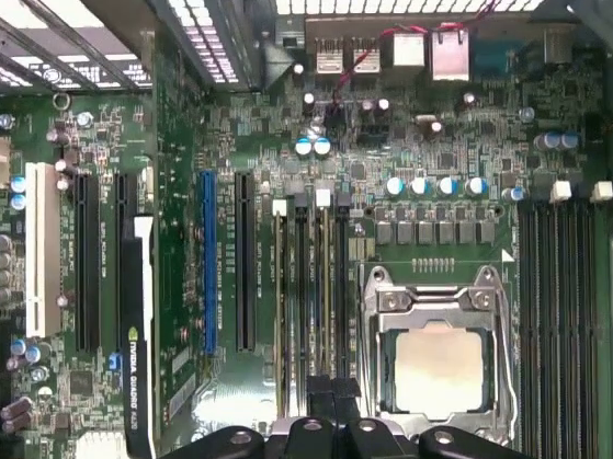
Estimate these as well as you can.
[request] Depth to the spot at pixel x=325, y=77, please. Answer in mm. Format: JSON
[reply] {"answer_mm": 213}
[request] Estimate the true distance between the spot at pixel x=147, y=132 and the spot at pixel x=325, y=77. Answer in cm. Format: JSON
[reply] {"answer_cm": 9.6}
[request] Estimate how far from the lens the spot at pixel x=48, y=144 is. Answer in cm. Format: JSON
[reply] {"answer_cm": 22.4}
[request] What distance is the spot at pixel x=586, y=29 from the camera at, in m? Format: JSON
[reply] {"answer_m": 0.199}
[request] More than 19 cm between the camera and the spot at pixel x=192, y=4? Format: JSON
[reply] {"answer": false}
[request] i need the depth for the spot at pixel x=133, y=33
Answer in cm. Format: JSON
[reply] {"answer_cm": 15.6}
